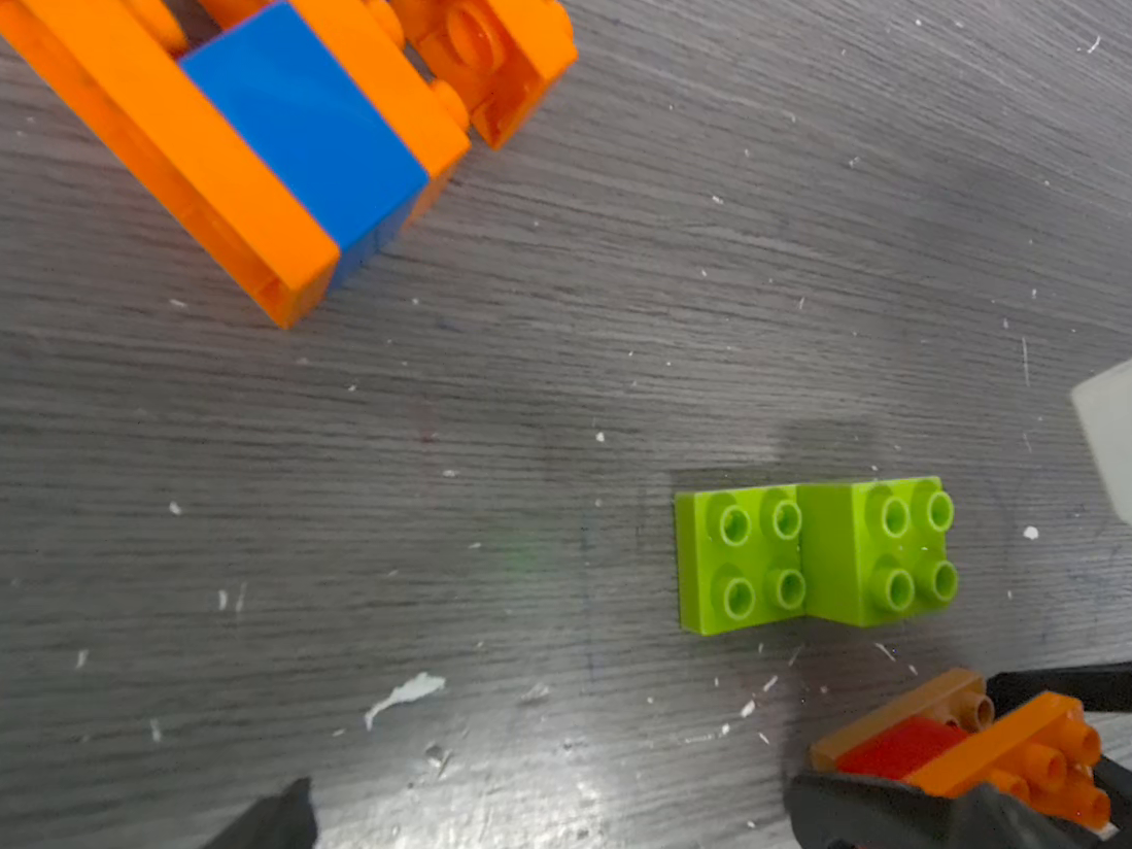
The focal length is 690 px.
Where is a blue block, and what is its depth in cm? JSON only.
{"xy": [264, 68], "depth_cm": 10.4}
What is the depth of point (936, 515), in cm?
17.2
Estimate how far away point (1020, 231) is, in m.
0.249
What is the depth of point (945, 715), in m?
0.191
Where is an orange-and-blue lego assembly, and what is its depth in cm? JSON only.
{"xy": [290, 137], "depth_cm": 10.5}
